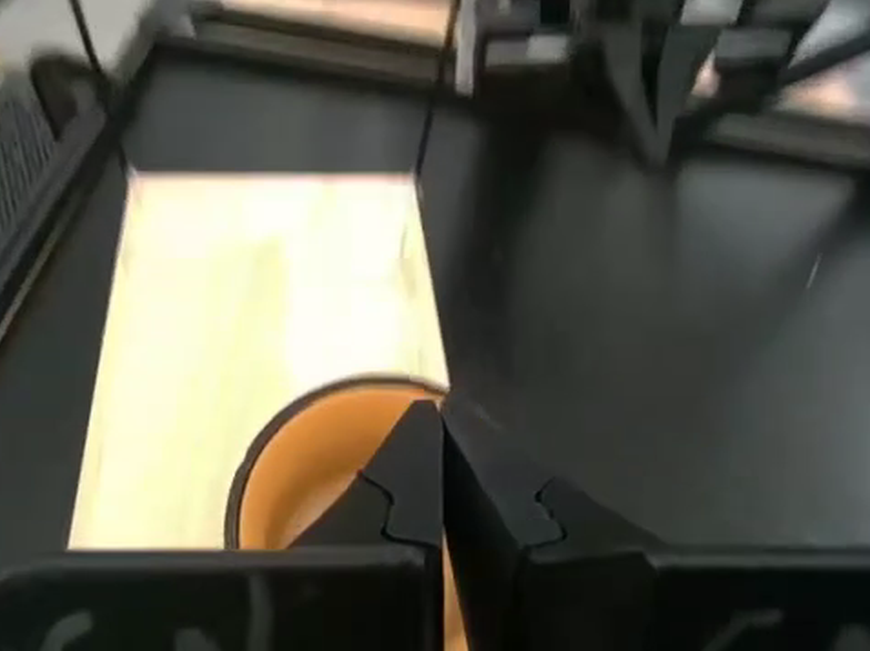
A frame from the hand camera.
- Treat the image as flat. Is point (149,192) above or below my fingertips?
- Above.
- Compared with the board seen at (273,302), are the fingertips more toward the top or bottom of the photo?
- Bottom.
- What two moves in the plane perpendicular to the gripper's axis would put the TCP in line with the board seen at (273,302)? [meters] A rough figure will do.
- 0.08 meters left; 0.05 meters down.
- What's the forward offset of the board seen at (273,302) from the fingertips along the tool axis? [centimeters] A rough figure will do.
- 25 centimeters.
